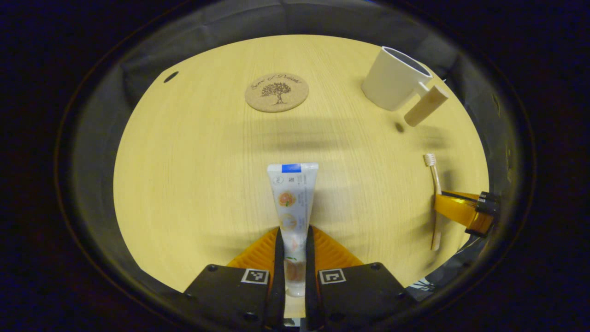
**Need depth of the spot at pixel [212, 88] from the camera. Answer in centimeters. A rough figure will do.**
about 20 cm

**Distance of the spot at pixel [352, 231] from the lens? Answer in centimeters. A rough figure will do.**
about 15 cm

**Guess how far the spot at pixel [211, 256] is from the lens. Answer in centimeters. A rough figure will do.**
about 14 cm

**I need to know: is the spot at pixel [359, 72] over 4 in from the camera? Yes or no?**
yes

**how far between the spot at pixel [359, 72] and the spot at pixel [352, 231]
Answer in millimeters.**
about 313 mm

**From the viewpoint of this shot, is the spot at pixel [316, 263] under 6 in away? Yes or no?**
yes

